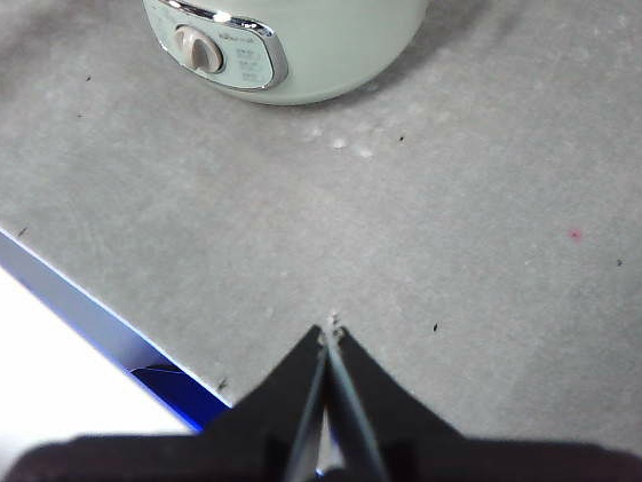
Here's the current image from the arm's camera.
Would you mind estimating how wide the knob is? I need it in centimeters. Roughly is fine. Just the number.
4
